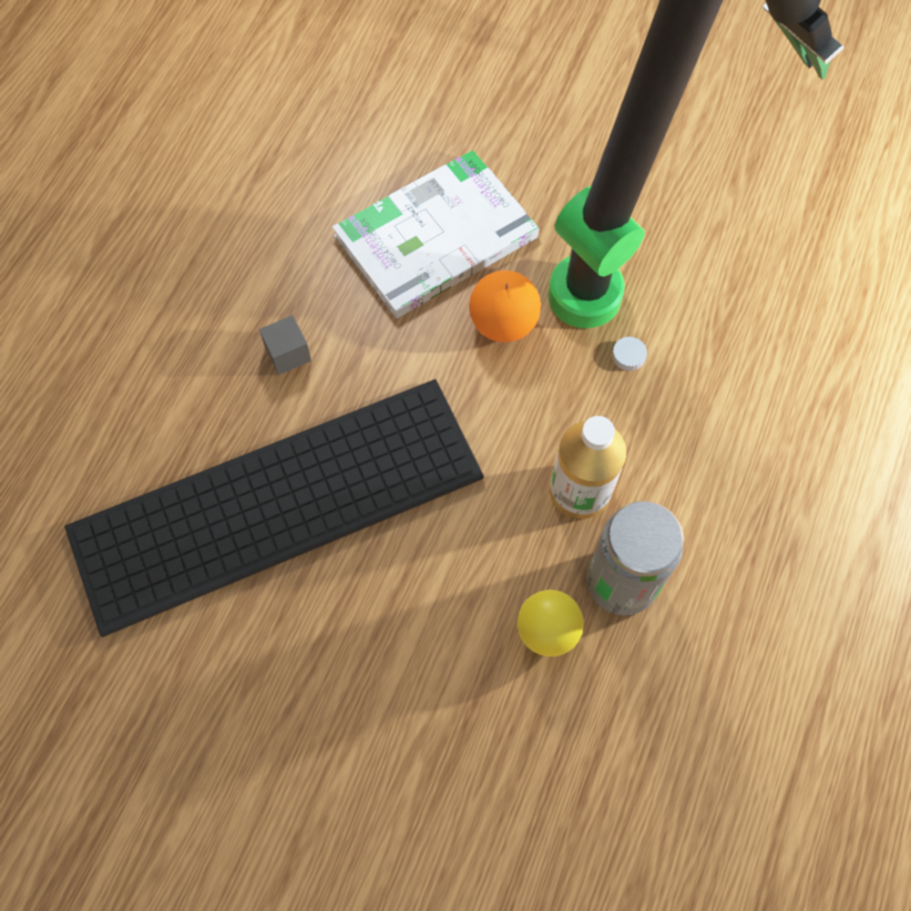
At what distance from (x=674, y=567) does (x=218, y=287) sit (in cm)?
63.5

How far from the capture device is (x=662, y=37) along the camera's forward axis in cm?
91.9

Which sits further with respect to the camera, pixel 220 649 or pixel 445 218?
pixel 445 218

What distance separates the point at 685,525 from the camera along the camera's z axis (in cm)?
117.0

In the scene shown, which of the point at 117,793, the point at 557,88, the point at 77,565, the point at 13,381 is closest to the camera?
the point at 117,793

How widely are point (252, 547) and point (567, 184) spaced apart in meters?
0.598

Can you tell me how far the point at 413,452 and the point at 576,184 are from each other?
0.421 metres

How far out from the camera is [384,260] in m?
1.278

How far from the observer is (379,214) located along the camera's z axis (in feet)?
4.277

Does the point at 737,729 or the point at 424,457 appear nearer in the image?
the point at 737,729

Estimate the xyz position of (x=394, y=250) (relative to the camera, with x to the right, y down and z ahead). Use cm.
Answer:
(-7.3, -24.4, 128.4)

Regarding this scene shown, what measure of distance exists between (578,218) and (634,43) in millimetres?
442

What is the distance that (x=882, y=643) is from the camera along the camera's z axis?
1120mm

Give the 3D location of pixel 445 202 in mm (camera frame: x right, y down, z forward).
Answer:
(-13, -307, 1311)

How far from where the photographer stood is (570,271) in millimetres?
1212

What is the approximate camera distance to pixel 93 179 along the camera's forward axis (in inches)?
52.87

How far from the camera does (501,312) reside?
1195 mm

